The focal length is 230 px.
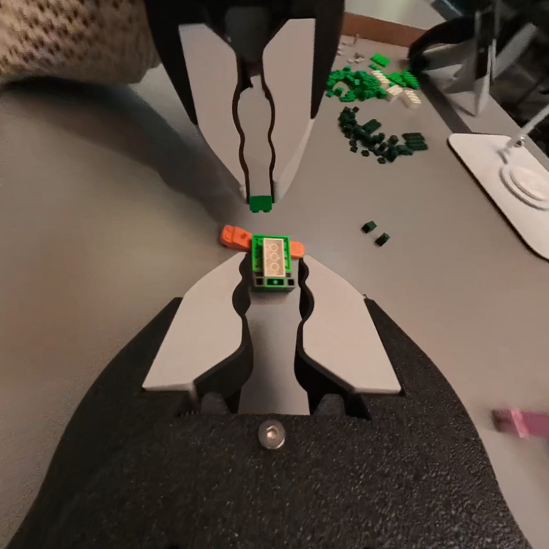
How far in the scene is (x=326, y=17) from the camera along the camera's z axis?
0.11m

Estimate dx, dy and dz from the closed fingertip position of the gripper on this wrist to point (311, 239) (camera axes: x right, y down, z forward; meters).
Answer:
(0.035, -0.023, 0.075)

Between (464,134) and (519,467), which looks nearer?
(519,467)

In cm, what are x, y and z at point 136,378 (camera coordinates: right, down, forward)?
(-3.8, 2.9, 6.4)

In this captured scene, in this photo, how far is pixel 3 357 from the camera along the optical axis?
0.440 feet

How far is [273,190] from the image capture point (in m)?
0.16

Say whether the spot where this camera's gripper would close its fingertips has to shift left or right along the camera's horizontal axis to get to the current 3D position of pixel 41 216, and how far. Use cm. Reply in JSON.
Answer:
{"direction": "left", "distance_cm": 17.6}

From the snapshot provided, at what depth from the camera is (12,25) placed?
6.93 inches

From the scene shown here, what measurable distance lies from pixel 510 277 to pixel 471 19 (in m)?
0.42

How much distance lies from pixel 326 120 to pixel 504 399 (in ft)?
1.15

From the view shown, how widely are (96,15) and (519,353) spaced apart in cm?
44.7

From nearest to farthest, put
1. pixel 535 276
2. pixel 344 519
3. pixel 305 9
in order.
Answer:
pixel 344 519, pixel 305 9, pixel 535 276

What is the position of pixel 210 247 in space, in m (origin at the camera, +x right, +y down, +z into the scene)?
(-0.053, -0.023, 0.193)

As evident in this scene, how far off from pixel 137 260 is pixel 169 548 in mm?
173

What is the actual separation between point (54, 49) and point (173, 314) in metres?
0.26

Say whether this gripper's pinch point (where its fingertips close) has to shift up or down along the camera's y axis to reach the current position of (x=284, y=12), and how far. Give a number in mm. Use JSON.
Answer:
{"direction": "up", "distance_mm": 118}

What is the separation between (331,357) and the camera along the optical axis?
7.0 centimetres

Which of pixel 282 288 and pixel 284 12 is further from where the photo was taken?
pixel 282 288

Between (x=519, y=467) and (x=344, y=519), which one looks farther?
(x=519, y=467)

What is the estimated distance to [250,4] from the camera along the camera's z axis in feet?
0.38

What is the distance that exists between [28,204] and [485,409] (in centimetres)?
39.0

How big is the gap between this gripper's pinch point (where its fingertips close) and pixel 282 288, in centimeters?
3.9

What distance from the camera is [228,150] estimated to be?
0.462 feet

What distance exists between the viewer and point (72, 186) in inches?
7.51

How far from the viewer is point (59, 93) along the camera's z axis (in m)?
0.23

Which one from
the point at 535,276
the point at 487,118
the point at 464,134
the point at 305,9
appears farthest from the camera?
the point at 487,118

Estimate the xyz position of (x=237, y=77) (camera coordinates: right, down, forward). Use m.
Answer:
(-0.020, -0.104, 0.122)
